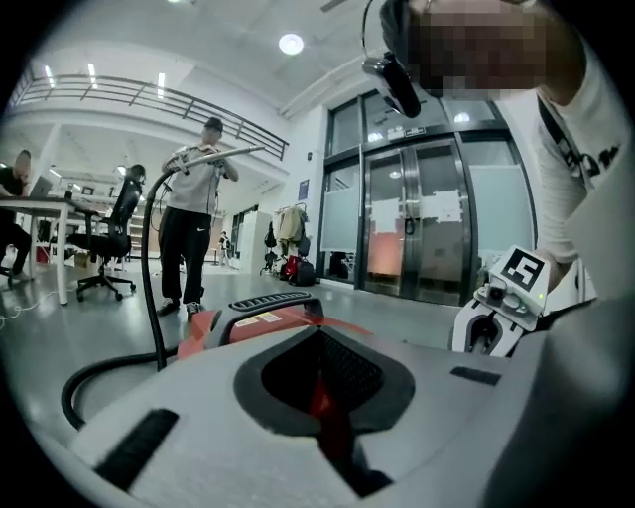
From where the camera sits, does the point at (320,237) lie nearer than the point at (432,331)? no
The point at (245,232) vs the point at (255,154): is the first one farther from the camera? yes
Estimate the camera's range to the point at (272,255). In feet, please. 10.9ft
How far does the point at (249,247) lie from the point of view of this shot in feet? 12.3ft
How much distance lies between the point at (272,255) and the point at (432,331), point to point in feet? 10.2ft
